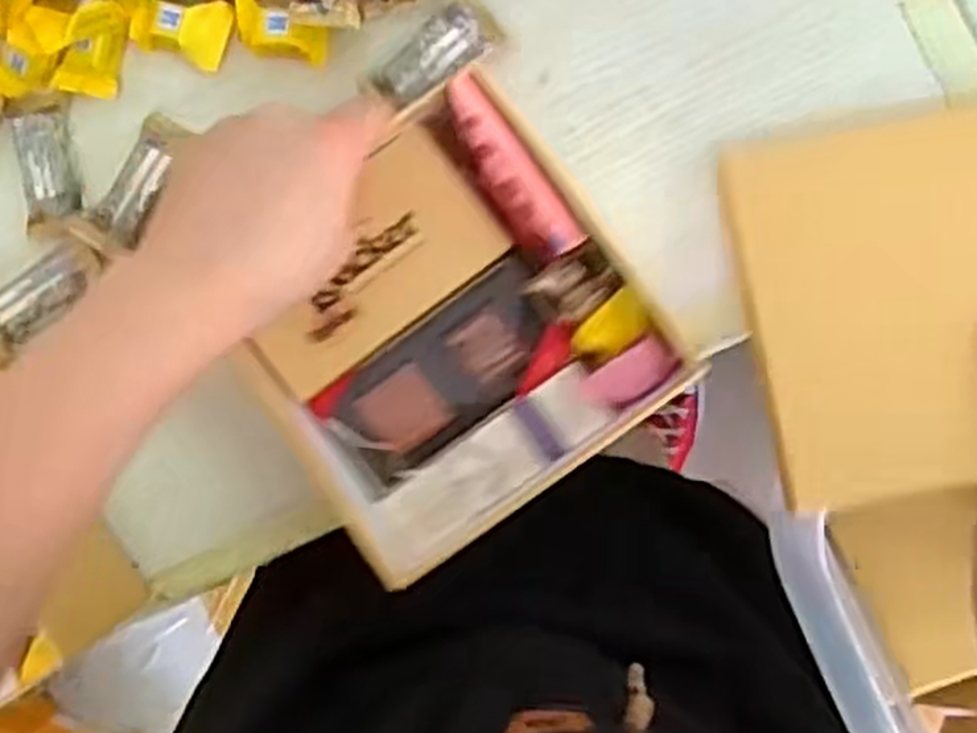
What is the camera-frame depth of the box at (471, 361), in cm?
45.1
